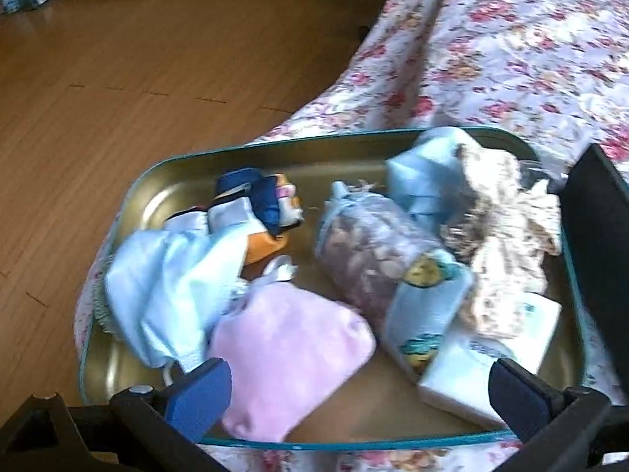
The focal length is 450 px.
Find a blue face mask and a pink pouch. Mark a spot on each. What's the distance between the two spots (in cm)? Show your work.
Blue face mask: at (168, 282), depth ≈ 20.5 cm
Pink pouch: at (291, 346), depth ≈ 20.0 cm
Offset across the image ≈ 6.9 cm
Depth offset = 20.5 - 20.0 = 0.5 cm
Total distance = √(offset across the image² + depth offset²) = √(6.9² + 0.5²) = 6.9 cm
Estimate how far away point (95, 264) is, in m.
0.312
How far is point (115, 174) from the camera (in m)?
0.860
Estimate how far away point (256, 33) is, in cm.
108.9
